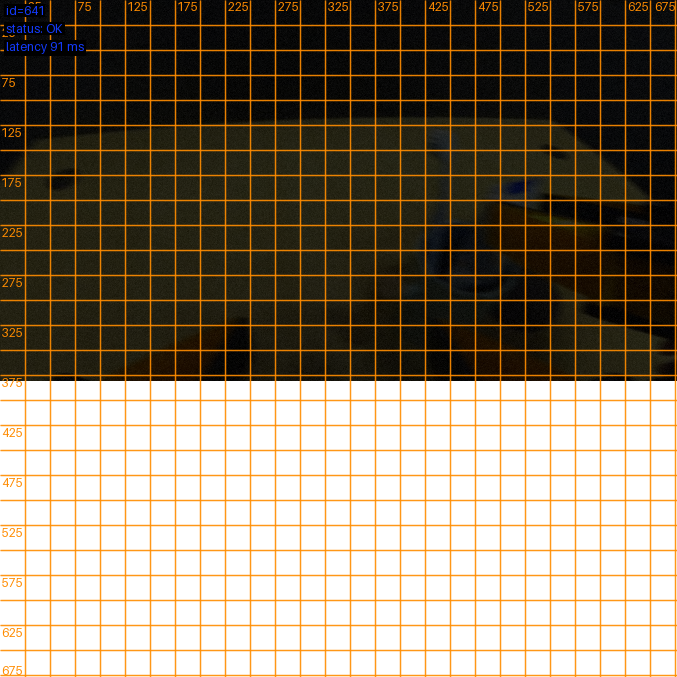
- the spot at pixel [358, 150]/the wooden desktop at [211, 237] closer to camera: wooden desktop at [211, 237]
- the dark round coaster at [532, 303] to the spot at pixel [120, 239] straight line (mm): 467
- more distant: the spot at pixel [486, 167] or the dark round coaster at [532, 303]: spot at pixel [486, 167]
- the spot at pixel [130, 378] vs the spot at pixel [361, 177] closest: spot at pixel [130, 378]
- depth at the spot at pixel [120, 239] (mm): 334
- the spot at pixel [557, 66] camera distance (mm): 571
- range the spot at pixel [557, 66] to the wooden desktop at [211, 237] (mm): 734
